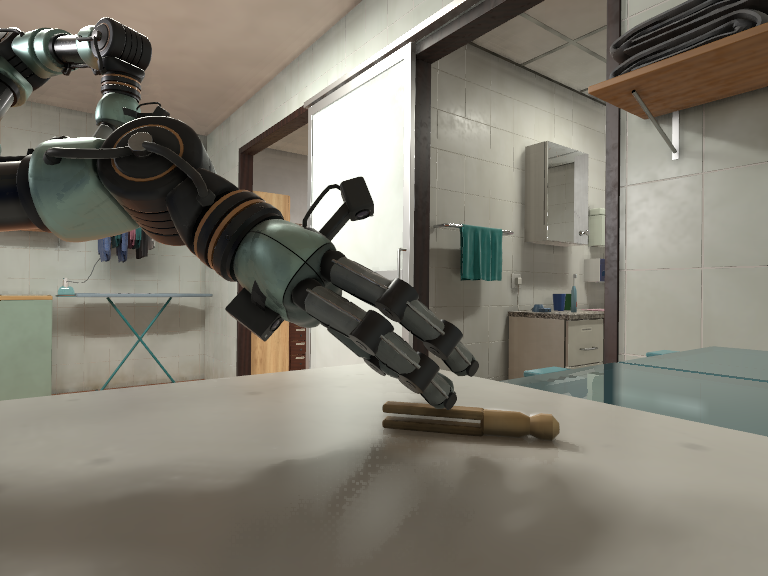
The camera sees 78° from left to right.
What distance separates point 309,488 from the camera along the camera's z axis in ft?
0.668

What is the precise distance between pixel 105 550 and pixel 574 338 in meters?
2.500

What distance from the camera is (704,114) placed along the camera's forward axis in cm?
124.2

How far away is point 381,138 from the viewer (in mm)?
2349

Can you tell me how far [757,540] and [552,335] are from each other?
239.6 centimetres

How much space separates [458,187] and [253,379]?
2.147 metres

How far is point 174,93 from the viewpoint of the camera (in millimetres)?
3809

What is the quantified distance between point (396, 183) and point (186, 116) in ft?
9.797

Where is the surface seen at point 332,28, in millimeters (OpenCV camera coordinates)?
(-307, -1546, 2814)

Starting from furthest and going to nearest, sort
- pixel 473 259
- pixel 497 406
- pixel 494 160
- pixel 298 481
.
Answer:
pixel 494 160
pixel 473 259
pixel 497 406
pixel 298 481

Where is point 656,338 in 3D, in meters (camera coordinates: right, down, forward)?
(0.768, 0.142, 1.332)

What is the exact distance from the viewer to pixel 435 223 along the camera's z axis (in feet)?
7.699

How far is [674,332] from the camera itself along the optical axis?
1295 mm

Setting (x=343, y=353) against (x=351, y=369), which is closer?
(x=351, y=369)

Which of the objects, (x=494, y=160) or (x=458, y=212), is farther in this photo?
(x=494, y=160)

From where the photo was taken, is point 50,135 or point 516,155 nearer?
point 516,155

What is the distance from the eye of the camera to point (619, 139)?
1.417 m

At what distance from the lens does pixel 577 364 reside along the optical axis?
242.8 cm

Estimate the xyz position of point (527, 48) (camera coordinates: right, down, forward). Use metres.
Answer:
(0.770, -1.285, 2.534)

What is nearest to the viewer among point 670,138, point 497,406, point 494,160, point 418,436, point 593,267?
point 418,436

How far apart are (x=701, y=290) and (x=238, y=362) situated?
139.54 inches

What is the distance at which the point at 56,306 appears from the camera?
4.112 metres

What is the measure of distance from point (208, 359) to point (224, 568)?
4955 millimetres
